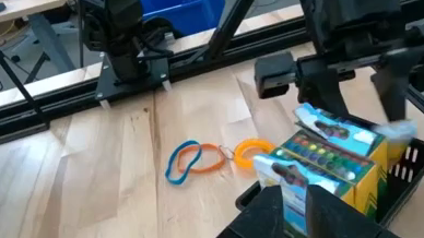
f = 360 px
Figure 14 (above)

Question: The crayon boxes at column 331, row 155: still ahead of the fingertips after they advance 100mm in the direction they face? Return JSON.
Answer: {"value": true}

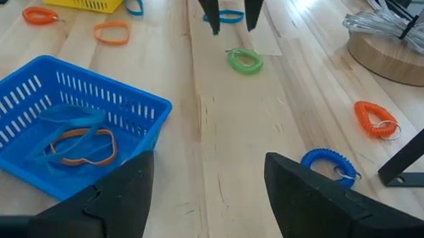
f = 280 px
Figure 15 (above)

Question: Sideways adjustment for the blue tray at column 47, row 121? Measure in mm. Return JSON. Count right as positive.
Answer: {"right_mm": -157}

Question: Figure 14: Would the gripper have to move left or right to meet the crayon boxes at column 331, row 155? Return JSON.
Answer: {"value": "right"}

